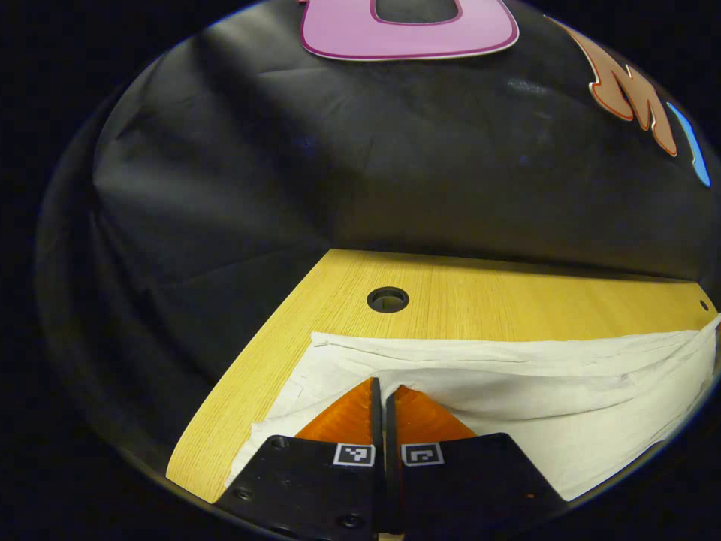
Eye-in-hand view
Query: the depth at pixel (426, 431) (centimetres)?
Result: 7.9
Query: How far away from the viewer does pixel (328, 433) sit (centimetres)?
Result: 8.1
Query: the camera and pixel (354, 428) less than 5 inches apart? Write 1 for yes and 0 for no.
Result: 1
